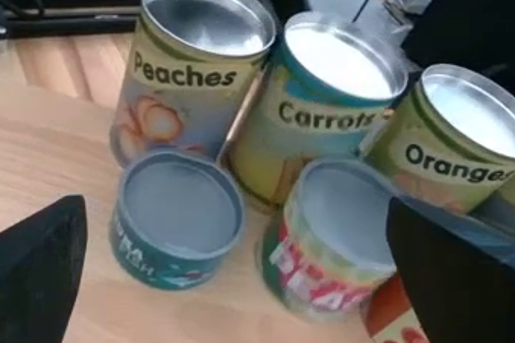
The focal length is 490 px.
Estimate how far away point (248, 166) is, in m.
0.27
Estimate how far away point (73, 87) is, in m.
0.52
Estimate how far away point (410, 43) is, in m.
2.37
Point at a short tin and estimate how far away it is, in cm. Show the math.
Position in the image: (175, 217)
Opposite edges: (161, 287), (194, 154)
Apparent size = √((194 − 161)² + (287 − 154)²) = 137 px
Actual size ≈ 6.8 cm
Depth = focal length × actual size / apparent size = 490 × 6.8 / 137 = 24.3 cm
